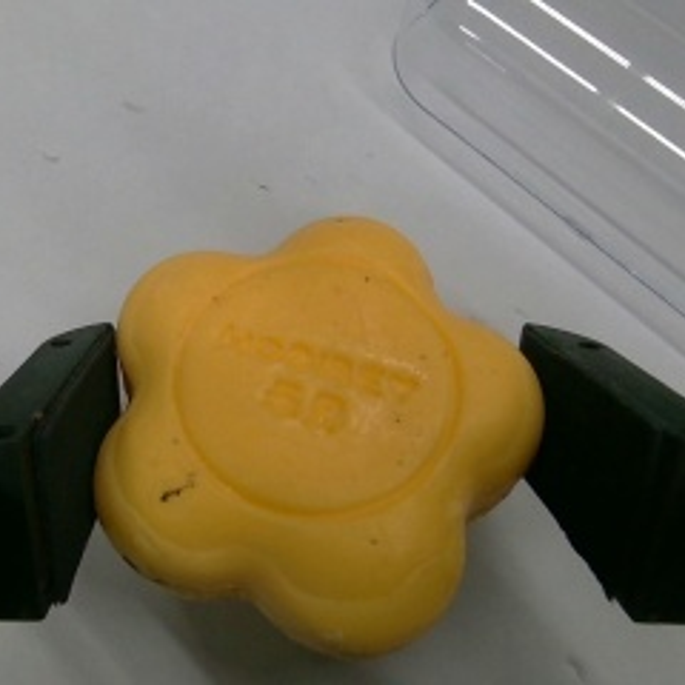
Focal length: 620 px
Q: Can you tell whether the yellow flower-shaped soap bar at (x=321, y=429) is broader than 3 centimetres?
1) Yes 2) No
A: 1)
Q: What is the distance between the camera and the yellow flower-shaped soap bar at (x=321, y=429)?
1) 7.0 centimetres 2) 13.5 centimetres
A: 1)
